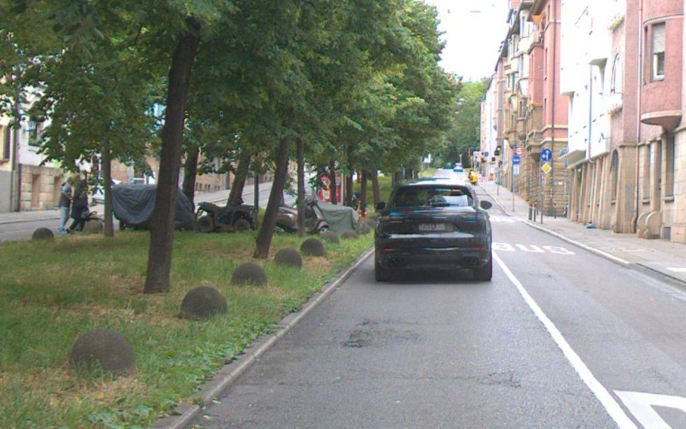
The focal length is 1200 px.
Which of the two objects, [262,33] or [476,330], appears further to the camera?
[262,33]

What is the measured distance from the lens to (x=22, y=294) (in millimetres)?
13416

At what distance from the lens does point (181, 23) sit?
12.2 metres

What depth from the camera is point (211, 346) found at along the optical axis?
1046cm

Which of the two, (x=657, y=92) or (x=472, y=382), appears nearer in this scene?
(x=472, y=382)

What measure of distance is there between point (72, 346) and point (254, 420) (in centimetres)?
233

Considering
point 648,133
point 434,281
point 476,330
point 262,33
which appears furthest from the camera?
point 648,133

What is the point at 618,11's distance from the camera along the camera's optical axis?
4613cm

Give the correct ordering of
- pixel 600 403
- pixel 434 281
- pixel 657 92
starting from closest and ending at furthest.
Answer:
pixel 600 403 < pixel 434 281 < pixel 657 92

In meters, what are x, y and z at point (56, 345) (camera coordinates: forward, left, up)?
(9.96, 2.28, -1.00)

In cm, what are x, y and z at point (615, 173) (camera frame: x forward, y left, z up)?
(4678, -1086, 153)

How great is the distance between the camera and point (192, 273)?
1684 cm

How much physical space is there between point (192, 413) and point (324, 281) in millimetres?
10731

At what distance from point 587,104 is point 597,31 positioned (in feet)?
25.6

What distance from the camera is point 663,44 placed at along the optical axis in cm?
3660

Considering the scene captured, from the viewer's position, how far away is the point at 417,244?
62.0 ft

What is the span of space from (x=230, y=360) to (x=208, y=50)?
5852 mm

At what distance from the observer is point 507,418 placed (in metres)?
8.12

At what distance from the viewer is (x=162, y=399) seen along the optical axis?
316 inches

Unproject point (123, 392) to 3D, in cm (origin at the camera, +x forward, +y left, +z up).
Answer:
(851, 150, -116)

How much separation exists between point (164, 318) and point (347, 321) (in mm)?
2261

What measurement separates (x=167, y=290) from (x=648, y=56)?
26.4 metres

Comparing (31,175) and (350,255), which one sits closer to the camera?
(350,255)
